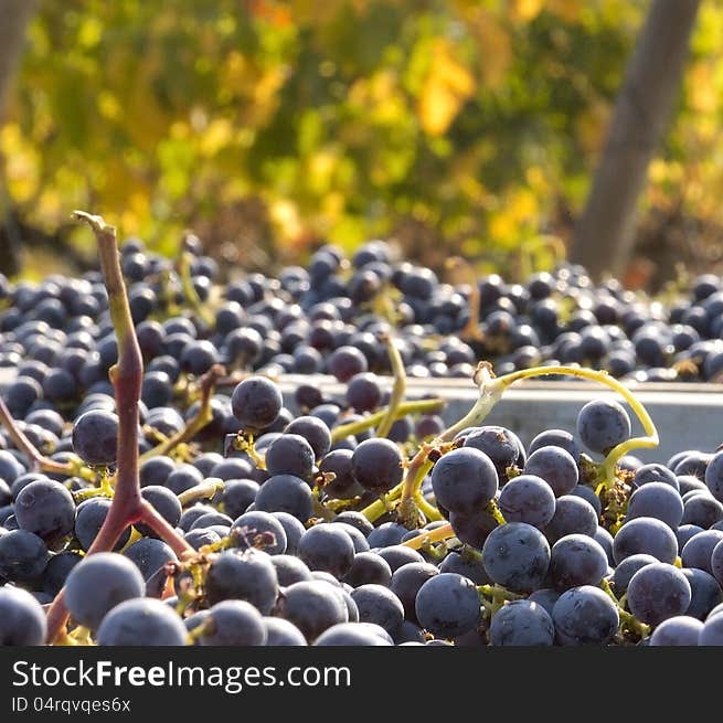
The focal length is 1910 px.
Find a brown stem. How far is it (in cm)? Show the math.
Position in the image: (127, 423)
Edge pixels: (57, 638), (114, 231)
Span in the image = √((114 - 57)² + (638 - 231)²) = 411 px
Real span ≈ 7.6 cm
Distance = focal length × real span / span in the image = 1910 × 7.6 / 411 = 35.3 cm
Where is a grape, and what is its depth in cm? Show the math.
Position in the image: (141, 625)
Edge pixels: (98, 626), (183, 625)
Span in the image = √((183 - 98)² + (626 - 625)²) = 85 px
Real span ≈ 1.5 cm
Distance = focal length × real span / span in the image = 1910 × 1.5 / 85 = 33.7 cm
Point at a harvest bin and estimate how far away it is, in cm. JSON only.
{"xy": [566, 397], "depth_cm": 58.6}
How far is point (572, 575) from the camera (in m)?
0.39
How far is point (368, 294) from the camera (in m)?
0.74
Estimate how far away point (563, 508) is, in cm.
40.5
